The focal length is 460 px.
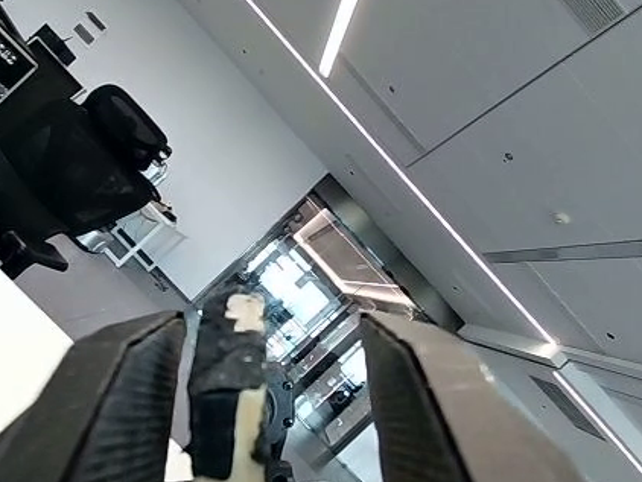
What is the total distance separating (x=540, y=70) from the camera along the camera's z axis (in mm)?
2538

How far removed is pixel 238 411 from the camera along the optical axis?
0.259 ft

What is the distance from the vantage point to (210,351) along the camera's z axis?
0.087 meters

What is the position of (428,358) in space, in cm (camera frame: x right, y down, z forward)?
(1.6, 1.8, 7.0)

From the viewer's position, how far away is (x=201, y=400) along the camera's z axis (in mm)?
78

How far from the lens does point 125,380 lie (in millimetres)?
62

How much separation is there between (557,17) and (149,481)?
2.647 metres

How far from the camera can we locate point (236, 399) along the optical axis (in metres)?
0.079

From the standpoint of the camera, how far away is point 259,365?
0.280 feet

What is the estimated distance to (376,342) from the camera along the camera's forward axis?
8.5 centimetres

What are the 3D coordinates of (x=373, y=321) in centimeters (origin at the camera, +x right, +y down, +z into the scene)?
(1.0, 1.5, 8.7)

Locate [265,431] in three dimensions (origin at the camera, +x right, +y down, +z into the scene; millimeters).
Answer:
(-11, 37, 86)

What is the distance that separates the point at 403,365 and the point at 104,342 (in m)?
0.047

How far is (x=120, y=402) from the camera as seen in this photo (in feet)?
0.195
